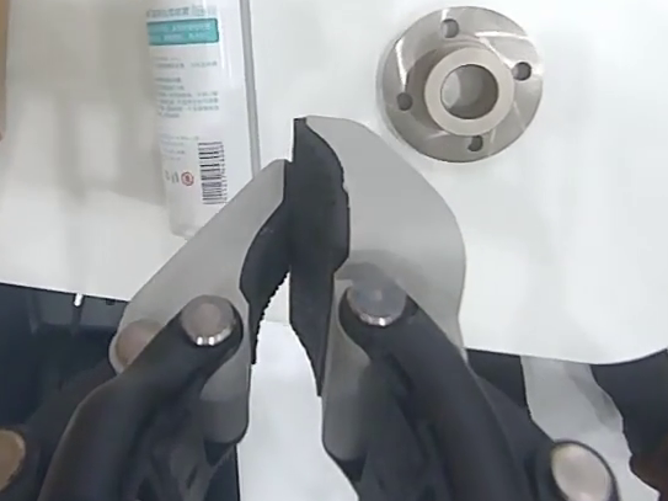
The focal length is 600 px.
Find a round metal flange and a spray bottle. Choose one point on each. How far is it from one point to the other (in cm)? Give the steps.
Round metal flange: at (461, 86), depth ~ 20.3 cm
Spray bottle: at (194, 53), depth ~ 19.0 cm
Offset in the image plane ~ 9.0 cm
Depth offset = 20.3 - 19.0 = 1.3 cm
Total distance = sqrt(offset in the image plane**2 + depth offset**2) = sqrt(9.0**2 + 1.3**2) = 9.1 cm
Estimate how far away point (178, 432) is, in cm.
7.7
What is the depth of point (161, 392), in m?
0.074
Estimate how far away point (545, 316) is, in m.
0.239
